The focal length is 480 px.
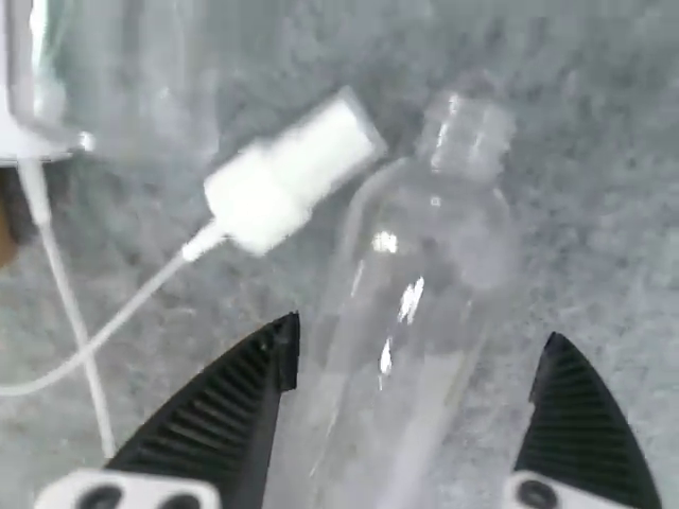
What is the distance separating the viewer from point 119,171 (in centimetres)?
12.7

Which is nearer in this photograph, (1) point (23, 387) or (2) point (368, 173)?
(2) point (368, 173)

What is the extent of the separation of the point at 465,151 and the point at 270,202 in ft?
0.169

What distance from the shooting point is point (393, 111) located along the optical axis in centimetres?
12.0

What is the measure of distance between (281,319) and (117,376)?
69mm

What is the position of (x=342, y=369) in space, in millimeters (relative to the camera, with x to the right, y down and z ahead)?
(-3, 36, 151)

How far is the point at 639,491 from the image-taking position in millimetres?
76

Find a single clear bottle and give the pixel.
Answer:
(424, 277)

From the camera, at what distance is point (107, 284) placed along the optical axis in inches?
5.52

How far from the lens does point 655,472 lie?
167 mm

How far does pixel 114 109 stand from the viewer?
0.121 m

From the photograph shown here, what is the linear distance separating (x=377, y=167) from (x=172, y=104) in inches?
2.12

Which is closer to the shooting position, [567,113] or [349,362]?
[567,113]

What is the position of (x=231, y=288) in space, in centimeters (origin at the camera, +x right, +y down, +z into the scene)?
(-3.5, 1.0, 14.0)

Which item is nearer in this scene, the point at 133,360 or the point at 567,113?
the point at 567,113

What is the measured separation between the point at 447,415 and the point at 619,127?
99 millimetres

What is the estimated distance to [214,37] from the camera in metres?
0.114

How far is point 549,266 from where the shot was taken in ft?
0.447
